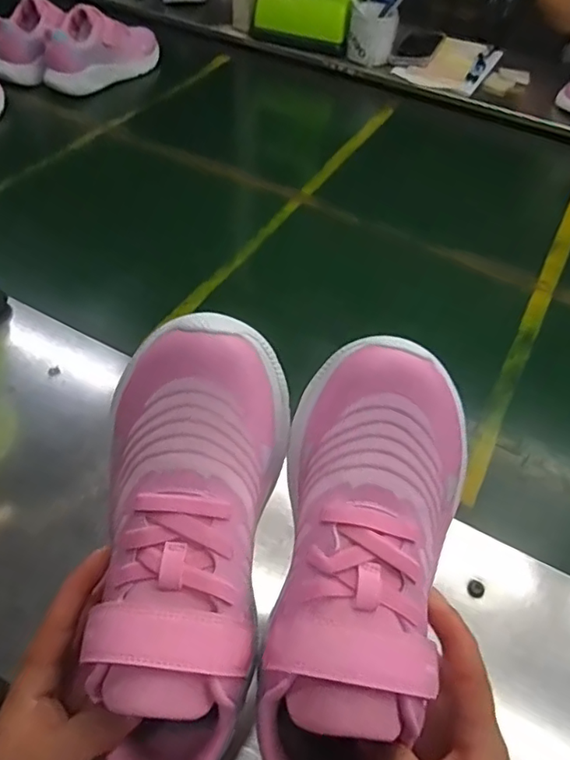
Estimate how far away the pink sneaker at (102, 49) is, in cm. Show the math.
Edges: (44, 51), (160, 52)
Actual span parallel to the image plane ≈ 19.8 cm
Apparent span = √((160 - 44)² + (52 - 51)²) = 116 px
Focal length ≈ 560 px
Distance = focal length · actual span / apparent span = 560 · 19.8 / 116 = 95.6 cm
